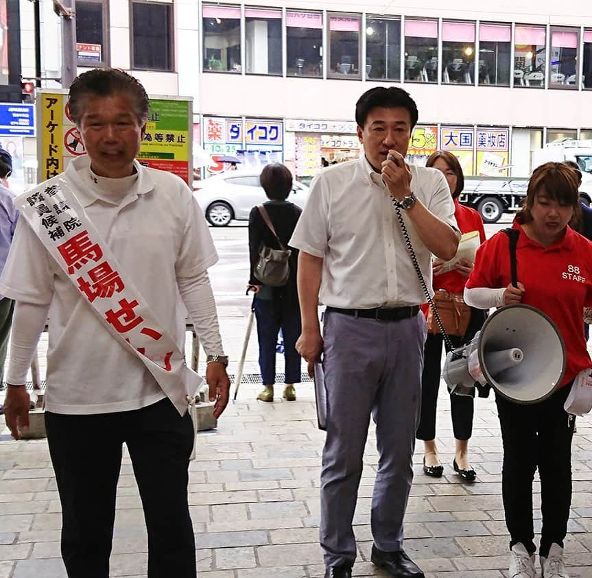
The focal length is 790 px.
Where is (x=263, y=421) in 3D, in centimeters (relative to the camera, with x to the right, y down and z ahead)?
(-22, 91, 542)

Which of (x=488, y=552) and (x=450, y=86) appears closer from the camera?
(x=488, y=552)

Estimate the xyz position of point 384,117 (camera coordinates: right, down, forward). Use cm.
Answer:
(32, -63, 288)

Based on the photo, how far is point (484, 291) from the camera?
3.18 m

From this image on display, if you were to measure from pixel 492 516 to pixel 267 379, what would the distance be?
2.52 metres

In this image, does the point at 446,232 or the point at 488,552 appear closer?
the point at 446,232

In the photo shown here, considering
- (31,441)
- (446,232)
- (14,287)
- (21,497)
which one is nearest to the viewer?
(14,287)

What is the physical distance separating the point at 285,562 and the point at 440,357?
1.50m

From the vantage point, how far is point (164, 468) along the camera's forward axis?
7.71 feet

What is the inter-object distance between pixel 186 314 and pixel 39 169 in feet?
8.54

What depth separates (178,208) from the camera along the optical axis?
95.7 inches

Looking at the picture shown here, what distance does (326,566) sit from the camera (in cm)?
303

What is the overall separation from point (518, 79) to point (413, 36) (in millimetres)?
4135

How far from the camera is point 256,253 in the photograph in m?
5.86

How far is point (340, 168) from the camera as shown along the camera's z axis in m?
3.02

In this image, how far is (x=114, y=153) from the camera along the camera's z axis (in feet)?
7.68

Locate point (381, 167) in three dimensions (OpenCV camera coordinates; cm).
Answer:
(32, -45, 293)

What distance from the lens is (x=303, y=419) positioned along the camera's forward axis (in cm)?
545

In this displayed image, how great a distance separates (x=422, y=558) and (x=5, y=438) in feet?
9.40

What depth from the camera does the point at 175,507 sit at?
2355 millimetres

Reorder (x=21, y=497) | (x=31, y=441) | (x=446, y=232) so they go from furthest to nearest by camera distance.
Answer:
(x=31, y=441) → (x=21, y=497) → (x=446, y=232)

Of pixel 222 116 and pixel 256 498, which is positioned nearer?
pixel 256 498

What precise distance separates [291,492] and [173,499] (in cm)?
179
